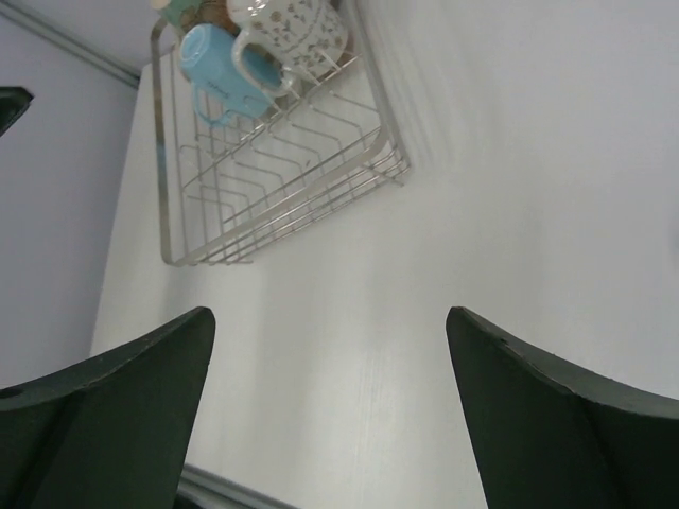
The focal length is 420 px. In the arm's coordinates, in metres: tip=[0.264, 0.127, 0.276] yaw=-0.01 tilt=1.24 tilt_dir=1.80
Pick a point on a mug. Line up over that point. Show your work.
Mug: at (302, 32)
Going straight down, the gripper lands at: (498, 354)
Gap right in the picture ≈ -0.148 m
Gap up in the picture ≈ 0.346 m
Picture right, in the arm's axes = (cos(yaw), sin(yaw)) = (cos(-0.01), sin(-0.01)) = (1.000, -0.010)
Picture up, in the arm's axes = (-sin(yaw), cos(yaw)) = (0.010, 1.000)
Move = gap right * picture right + gap up * picture up = -0.148 * (1.000, -0.010) + 0.346 * (0.010, 1.000) = (-0.145, 0.347) m
Goal = tip + move = (0.264, 0.127) + (-0.145, 0.347) = (0.119, 0.474) m
Distance to move = sqrt((-0.145)^2 + 0.347^2) = 0.376 m
Lined up before moving (within 0.02 m)? 0.376 >= 0.02, so no
